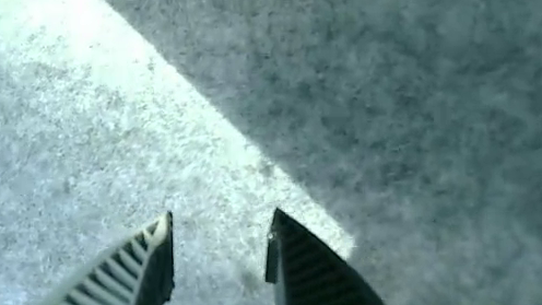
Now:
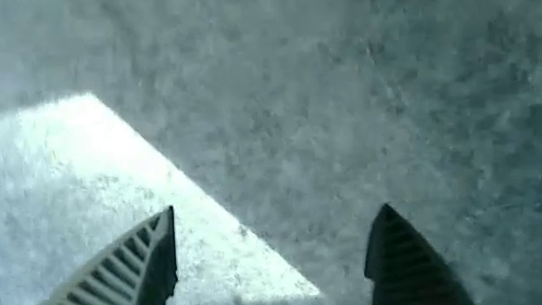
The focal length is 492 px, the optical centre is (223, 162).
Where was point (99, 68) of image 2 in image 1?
out of view
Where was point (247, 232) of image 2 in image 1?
[275, 167]
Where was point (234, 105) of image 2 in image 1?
out of view
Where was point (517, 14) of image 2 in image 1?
out of view
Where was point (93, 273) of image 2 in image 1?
on the gripper
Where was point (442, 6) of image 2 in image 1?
out of view
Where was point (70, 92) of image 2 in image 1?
out of view
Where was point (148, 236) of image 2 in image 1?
on the gripper
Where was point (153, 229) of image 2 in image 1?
on the gripper
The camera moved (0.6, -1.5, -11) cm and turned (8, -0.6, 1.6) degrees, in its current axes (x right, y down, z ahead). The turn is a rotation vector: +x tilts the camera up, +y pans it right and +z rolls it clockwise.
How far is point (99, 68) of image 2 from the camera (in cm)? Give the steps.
Same point in image 1: out of view, so can't triangulate
Estimated depth ≈ 28.8 cm
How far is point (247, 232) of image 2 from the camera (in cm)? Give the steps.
Same point in image 1: (275, 167)
Lens distortion: small
With the camera's turn undone = (275, 167) rotated by (-8, 0.6, -1.6) degrees = (282, 235)
Shift in x = 282 − 247 = 35 px
Pixels from centre = 282 − 223 = 59 px
Depth = (focal length × move right − pixels from centre × move ahead) / shift = (492 × 0.6 − 59 × (-11)) / 35 = (295.2 − (-649)) / 35 = 944.2 / 35 = 27.0 cm
